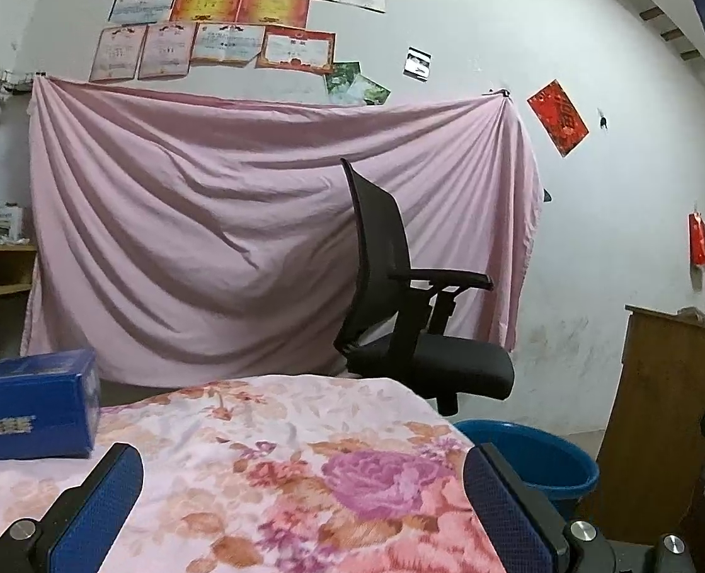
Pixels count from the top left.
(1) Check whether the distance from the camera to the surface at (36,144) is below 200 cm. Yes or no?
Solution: Yes
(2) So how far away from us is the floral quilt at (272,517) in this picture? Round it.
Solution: 24 cm from the camera.
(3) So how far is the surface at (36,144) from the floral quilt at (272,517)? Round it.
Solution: About 141 cm apart.
